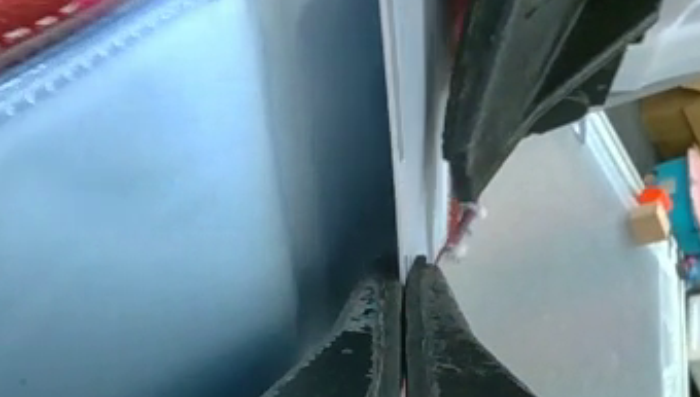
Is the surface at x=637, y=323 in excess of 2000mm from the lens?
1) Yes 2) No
2)
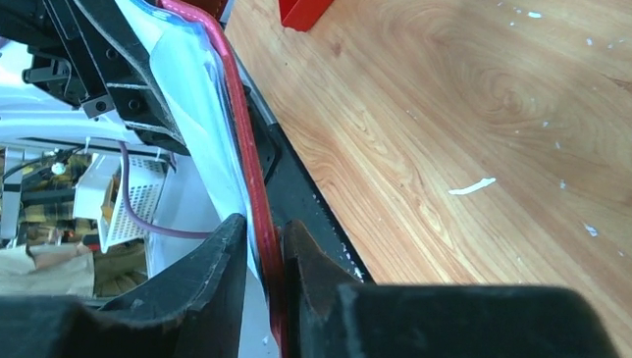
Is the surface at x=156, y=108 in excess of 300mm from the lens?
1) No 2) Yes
1)
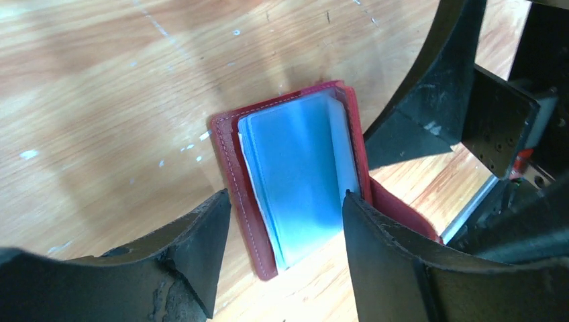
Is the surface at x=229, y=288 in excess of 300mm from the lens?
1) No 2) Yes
1)
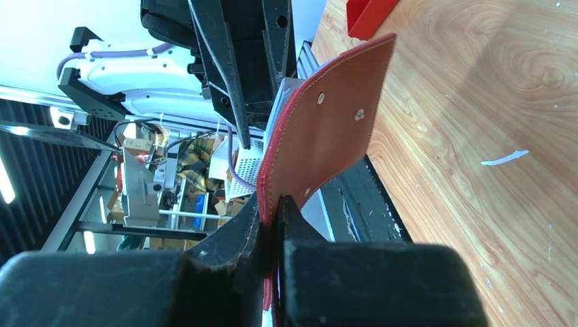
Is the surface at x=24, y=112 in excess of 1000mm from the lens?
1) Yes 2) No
1)
